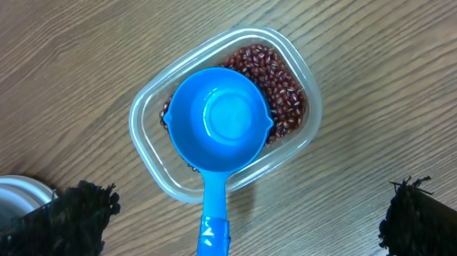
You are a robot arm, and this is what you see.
Give the along-axis distance from the fingertip plane to the bean tub at (149, 156). Use millimeters. No need to be exact. Return JSON. Answer: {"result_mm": 135}
Measure the sideways offset of the bean tub at (149, 156) from the jaws. Use millimeters. No need to be exact. Return JSON. Use signs: + is left. Answer: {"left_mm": 90}
